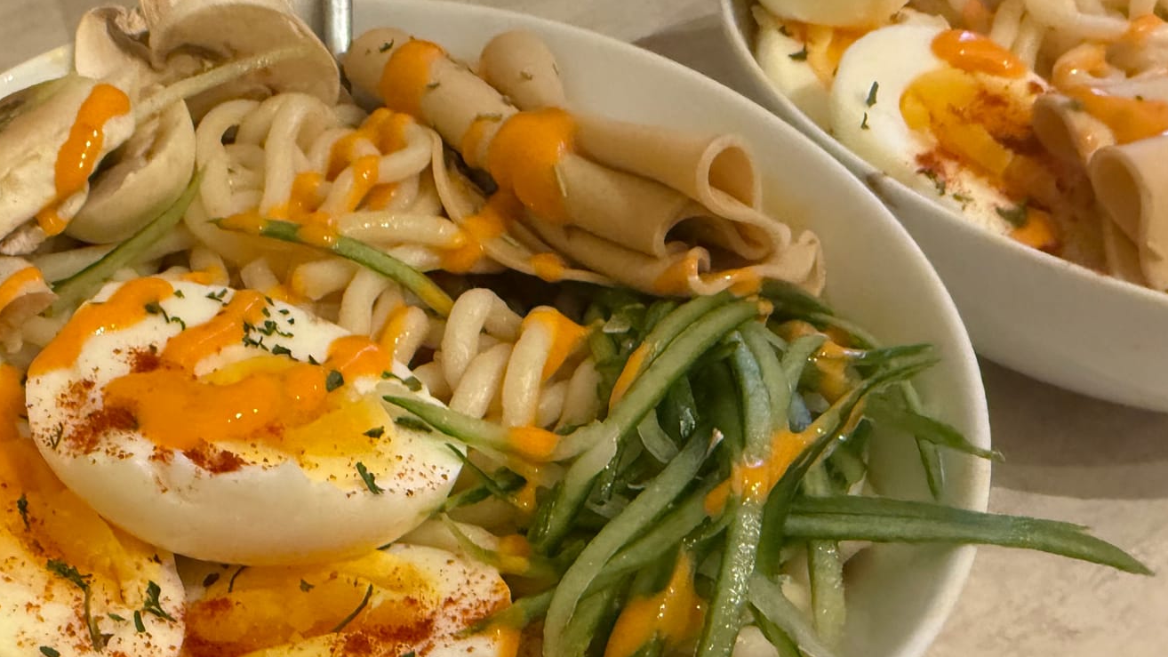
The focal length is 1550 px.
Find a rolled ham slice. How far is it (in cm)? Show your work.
Location: (589, 165)
Edge pixels: (351, 44), (817, 286)
Span in pixels = sqrt((817 - 351)^2 + (286 - 44)^2) = 525 px
Physical span: about 8.7 cm
Depth = focal length * physical span / span in pixels = 1550 * 8.7 / 525 = 25.7 cm
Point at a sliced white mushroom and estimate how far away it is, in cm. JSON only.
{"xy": [15, 165], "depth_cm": 23.7}
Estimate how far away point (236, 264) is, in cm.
26.9
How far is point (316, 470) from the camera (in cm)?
21.2
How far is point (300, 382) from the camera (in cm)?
22.3
